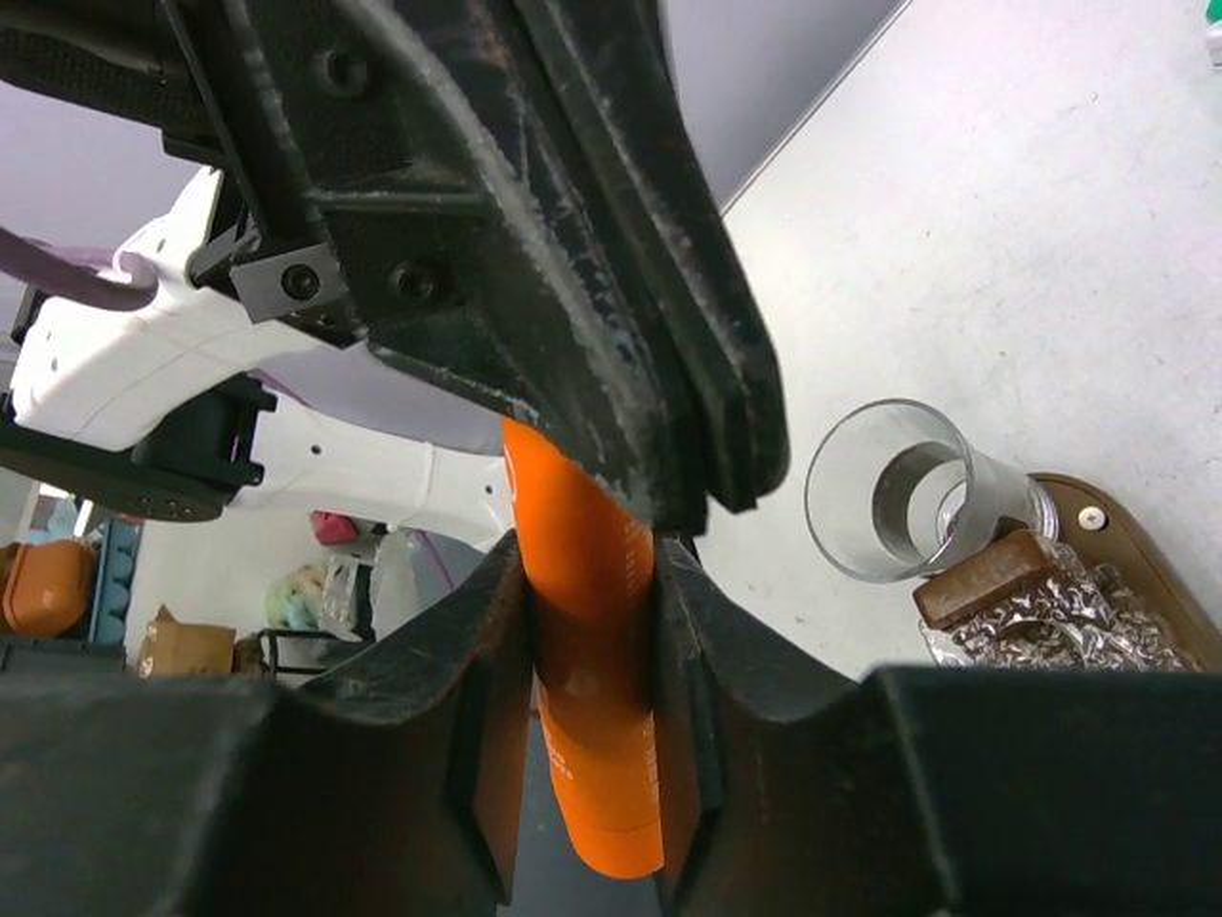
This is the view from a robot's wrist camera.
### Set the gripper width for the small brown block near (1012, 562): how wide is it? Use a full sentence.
The real-world width of the small brown block near (1012, 562) is close to 0.021 m.

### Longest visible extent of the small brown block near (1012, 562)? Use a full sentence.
The true length of the small brown block near (1012, 562), not its pixel size, is 0.058 m.

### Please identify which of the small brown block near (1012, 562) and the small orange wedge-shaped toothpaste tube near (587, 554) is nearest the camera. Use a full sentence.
The small brown block near (1012, 562) and the small orange wedge-shaped toothpaste tube near (587, 554) differ in depth, and the closer of them is the small orange wedge-shaped toothpaste tube.

